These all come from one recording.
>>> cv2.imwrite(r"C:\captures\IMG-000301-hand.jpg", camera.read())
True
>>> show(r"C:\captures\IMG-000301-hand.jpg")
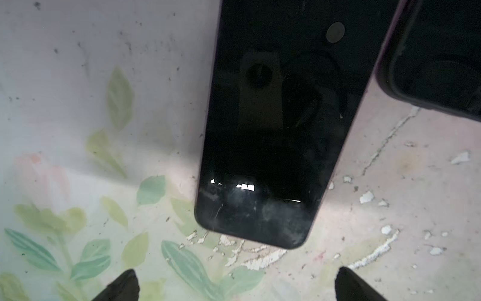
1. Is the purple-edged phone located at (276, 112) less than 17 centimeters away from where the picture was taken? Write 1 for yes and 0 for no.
1
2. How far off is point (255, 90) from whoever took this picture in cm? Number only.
9.9
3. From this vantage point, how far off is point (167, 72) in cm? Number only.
10.9
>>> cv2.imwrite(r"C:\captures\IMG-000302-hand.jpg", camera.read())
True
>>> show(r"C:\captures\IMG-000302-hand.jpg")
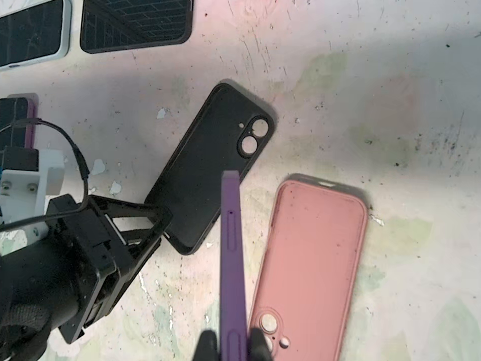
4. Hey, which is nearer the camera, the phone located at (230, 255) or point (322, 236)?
phone located at (230, 255)
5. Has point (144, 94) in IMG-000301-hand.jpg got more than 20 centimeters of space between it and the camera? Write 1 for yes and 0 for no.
0
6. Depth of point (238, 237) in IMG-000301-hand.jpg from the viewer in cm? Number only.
12.7
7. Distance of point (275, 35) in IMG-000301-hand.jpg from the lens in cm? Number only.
9.2
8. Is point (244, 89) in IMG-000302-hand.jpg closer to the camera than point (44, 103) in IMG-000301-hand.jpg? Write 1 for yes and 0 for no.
0
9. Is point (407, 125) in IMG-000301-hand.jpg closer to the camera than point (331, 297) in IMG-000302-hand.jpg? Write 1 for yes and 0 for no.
1
